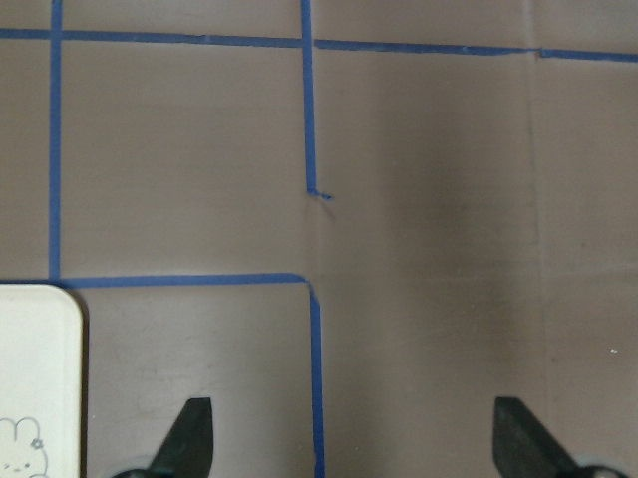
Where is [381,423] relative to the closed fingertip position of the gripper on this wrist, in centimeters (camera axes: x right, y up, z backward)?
(4.8, -12.8, -30.8)

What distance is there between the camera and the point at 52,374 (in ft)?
1.381

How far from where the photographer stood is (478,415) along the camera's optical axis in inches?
18.60

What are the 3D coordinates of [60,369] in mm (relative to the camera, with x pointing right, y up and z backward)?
(-239, -118, -422)

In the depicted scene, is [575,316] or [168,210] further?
[575,316]

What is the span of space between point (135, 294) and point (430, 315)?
0.290 metres

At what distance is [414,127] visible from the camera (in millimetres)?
466

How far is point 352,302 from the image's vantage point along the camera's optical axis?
1.522 feet

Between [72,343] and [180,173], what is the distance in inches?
7.31

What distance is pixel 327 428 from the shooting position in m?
0.466

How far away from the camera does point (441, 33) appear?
1.536 ft

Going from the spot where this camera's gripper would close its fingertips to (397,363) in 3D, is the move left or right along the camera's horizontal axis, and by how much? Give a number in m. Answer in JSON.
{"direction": "right", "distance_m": 0.064}

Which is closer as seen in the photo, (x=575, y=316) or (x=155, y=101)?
(x=155, y=101)

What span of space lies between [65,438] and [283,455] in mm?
201

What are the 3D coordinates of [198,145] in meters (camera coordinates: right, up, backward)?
(-0.119, 0.093, -0.450)

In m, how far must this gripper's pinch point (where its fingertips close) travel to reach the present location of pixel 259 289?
0.301

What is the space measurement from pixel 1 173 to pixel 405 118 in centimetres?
39.4

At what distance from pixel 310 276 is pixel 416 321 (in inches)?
4.59

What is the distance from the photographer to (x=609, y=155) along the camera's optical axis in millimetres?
483

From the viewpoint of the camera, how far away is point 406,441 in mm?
469

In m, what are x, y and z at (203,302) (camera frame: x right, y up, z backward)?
(-0.114, -0.059, -0.447)

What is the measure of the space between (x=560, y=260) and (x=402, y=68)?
25.7 centimetres

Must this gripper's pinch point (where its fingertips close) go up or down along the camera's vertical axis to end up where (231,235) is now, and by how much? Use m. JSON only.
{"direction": "up", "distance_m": 0.063}

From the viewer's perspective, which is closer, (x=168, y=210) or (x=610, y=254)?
(x=168, y=210)

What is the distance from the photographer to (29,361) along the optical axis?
0.419m
